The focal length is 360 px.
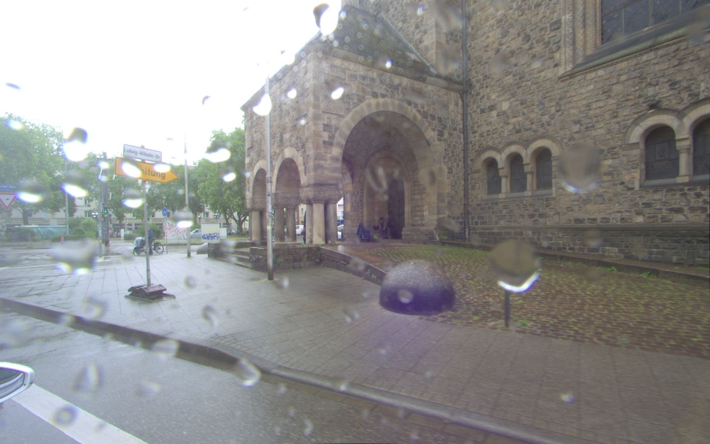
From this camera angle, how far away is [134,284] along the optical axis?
9.07m

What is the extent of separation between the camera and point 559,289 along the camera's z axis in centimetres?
676

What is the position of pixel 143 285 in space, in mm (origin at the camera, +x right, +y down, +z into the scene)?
(-5216, 1336, 8933)

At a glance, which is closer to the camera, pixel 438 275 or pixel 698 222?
pixel 438 275

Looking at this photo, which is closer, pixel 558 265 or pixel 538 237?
pixel 558 265

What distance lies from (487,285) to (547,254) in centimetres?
410

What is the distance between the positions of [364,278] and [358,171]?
10.8 m

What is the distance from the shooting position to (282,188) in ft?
46.3

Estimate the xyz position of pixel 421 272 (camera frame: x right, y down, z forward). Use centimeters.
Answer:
(106, 67, 582)

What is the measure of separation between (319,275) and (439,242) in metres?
6.33

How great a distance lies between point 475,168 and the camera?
14.8 metres

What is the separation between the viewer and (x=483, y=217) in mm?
14476

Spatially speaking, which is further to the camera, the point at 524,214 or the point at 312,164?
the point at 524,214

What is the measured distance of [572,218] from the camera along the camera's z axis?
11.7 m

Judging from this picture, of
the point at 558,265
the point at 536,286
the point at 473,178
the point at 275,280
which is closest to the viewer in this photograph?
the point at 536,286

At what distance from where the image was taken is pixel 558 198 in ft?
39.7

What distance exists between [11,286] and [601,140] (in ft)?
55.2

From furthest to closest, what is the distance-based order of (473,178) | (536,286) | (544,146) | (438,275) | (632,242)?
(473,178) → (544,146) → (632,242) → (536,286) → (438,275)

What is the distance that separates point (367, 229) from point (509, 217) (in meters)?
6.94

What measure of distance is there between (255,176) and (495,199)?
10.1 meters

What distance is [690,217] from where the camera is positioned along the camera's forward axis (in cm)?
935

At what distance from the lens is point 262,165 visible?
49.8 ft

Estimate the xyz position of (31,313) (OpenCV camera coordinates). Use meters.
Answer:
(-6.31, 1.58, 7.07)
